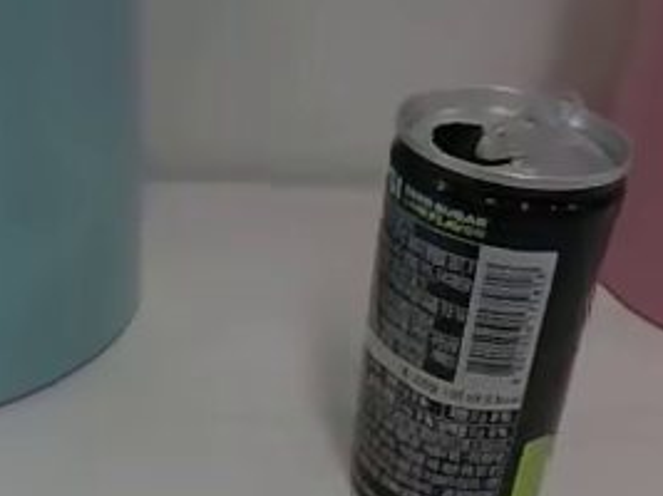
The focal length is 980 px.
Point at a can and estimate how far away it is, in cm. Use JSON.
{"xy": [490, 254], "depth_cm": 19.9}
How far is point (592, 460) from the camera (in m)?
0.286
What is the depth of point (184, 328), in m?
0.318
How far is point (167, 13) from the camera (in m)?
0.368
